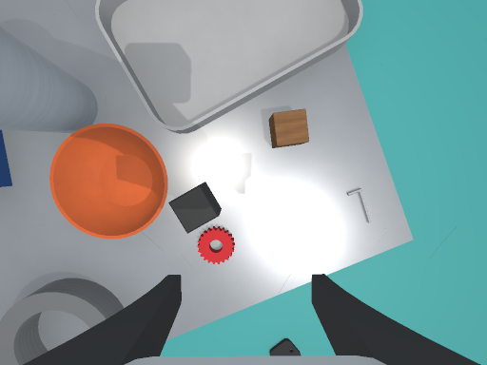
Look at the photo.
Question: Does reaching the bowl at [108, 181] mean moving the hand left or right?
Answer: It's left for the bowl at [108, 181].

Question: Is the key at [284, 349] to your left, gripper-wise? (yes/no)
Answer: no

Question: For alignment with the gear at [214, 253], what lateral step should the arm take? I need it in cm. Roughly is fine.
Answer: 3 centimetres left to line up with the gear at [214, 253].

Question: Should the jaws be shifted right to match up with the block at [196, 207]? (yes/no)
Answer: no

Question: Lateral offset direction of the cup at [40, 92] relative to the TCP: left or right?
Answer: Looks like left.

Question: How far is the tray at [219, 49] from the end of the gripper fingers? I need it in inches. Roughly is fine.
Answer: roughly 8 inches

